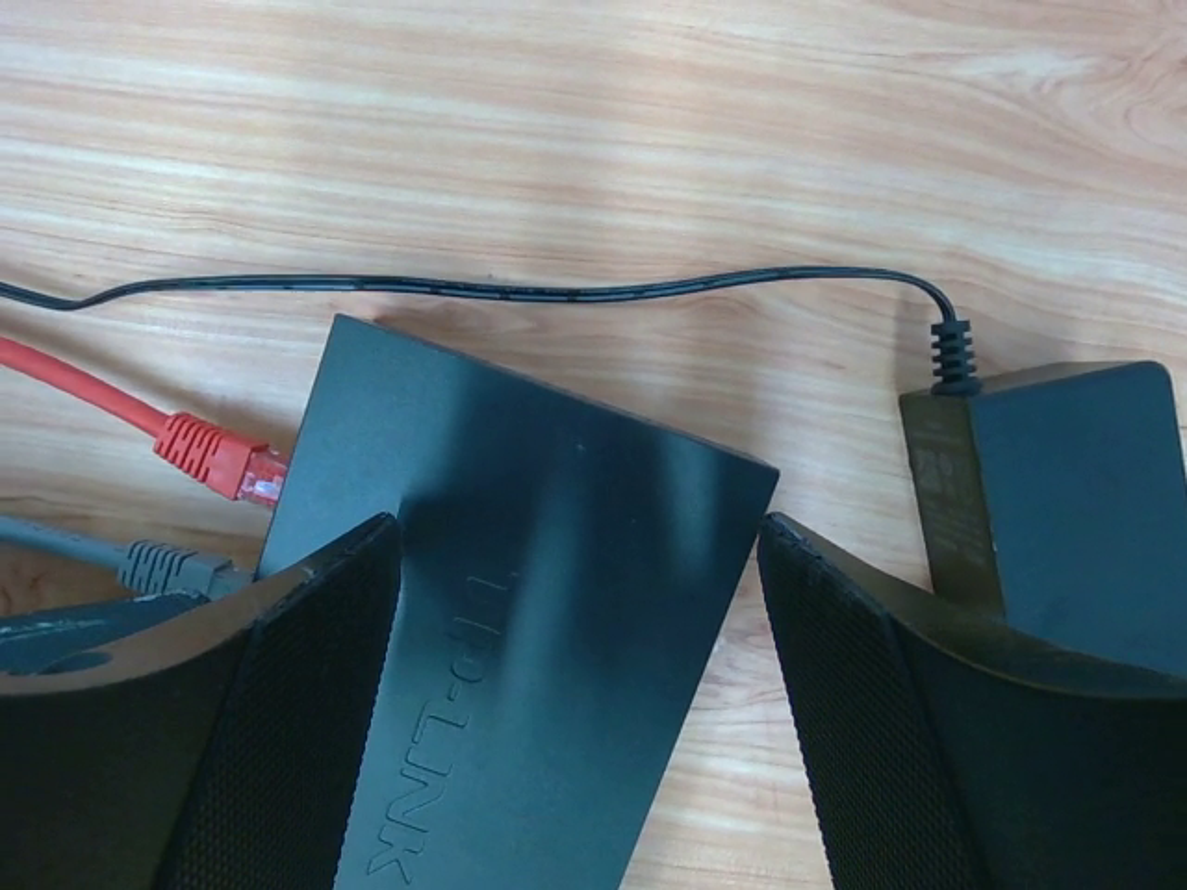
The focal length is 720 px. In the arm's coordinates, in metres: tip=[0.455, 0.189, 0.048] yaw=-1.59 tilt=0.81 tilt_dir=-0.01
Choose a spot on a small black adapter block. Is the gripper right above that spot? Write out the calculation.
Small black adapter block: at (1048, 473)
Going straight down, the gripper lands at: (580, 537)
Error right in the picture: about 0.094 m
Error up in the picture: about 0.014 m
Picture right, in the arm's axes = (cos(yaw), sin(yaw)) = (cos(-1.59), sin(-1.59)) = (-0.019, -1.000)
Picture up, in the arm's axes = (-sin(yaw), cos(yaw)) = (1.000, -0.019)
Move = error right * picture right + error up * picture up = 0.094 * (-0.019, -1.000) + 0.014 * (1.000, -0.019) = (0.012, -0.094) m
Target = tip + move = (0.455, 0.189) + (0.012, -0.094) = (0.467, 0.095) m
Distance to move = sqrt(0.012^2 + (-0.094)^2) = 0.095 m
Lined up (within 0.02 m)? 0.095 >= 0.02, so no
